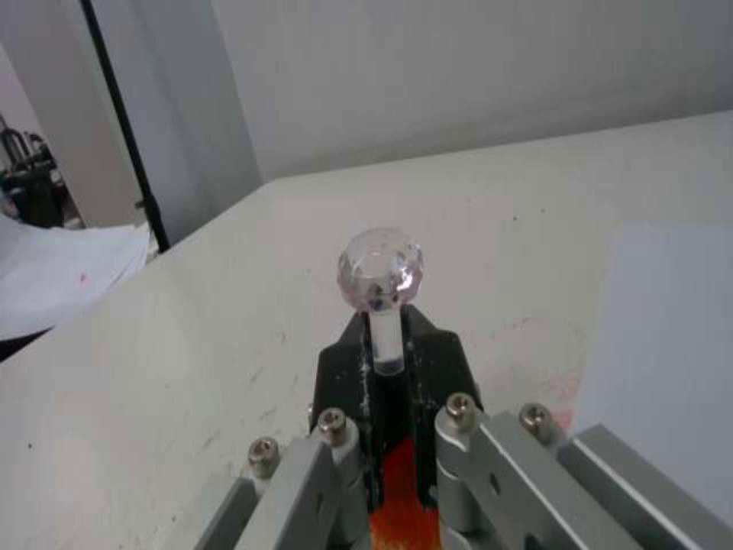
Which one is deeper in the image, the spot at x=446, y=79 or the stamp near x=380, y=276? spot at x=446, y=79
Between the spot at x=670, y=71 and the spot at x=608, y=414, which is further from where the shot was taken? spot at x=670, y=71
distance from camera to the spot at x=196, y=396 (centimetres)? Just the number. 25.5
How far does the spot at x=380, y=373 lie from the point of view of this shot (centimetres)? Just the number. 11.7
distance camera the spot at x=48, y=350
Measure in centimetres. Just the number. 38.1
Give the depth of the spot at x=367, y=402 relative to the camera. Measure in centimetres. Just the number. 9.5
